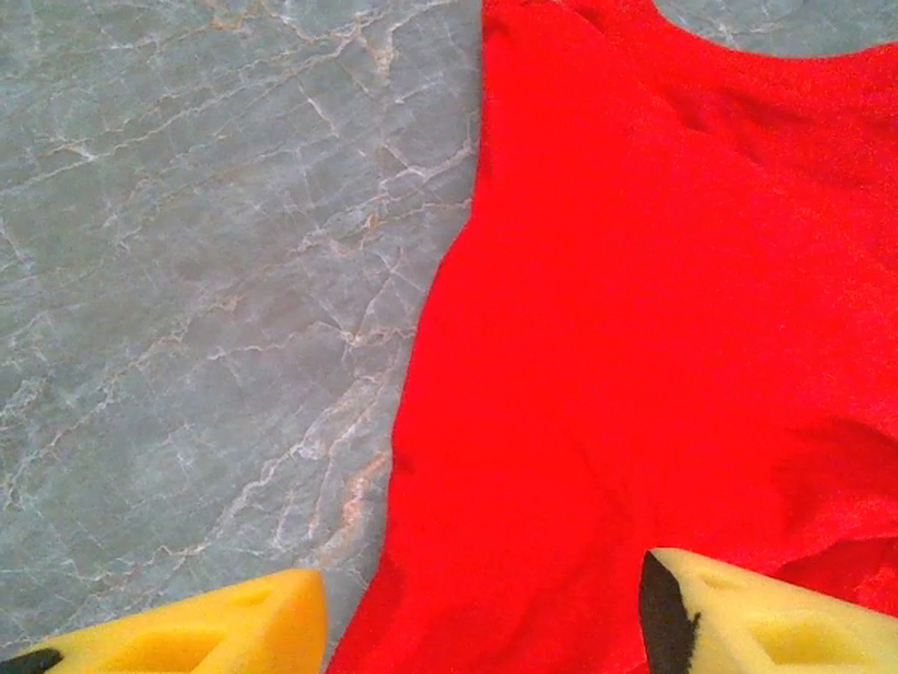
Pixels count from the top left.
> Compute the distance between the fingertips and the red cloth at (x=689, y=342). A rough figure will do.
about 18 cm
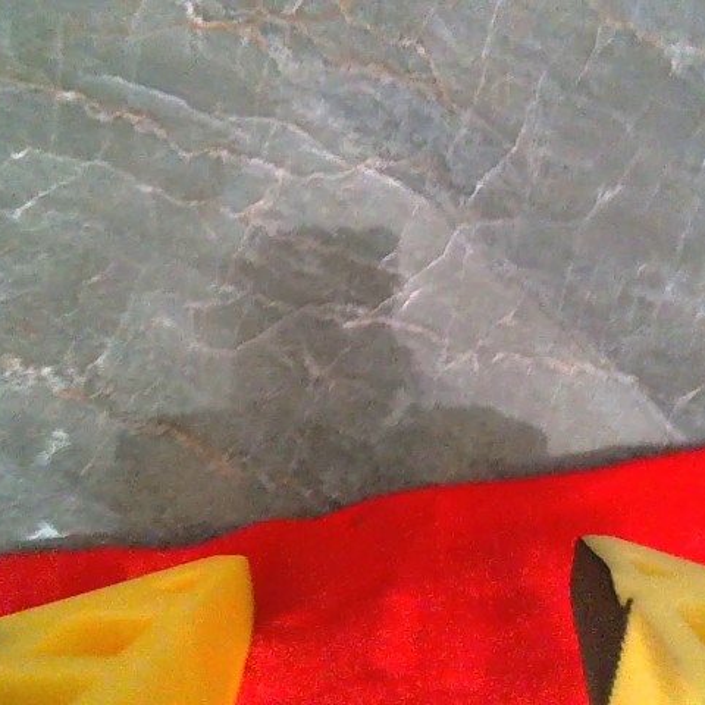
> Compute the distance between the fingertips and the red cloth at (x=428, y=595). A rough figure will do.
about 1 cm
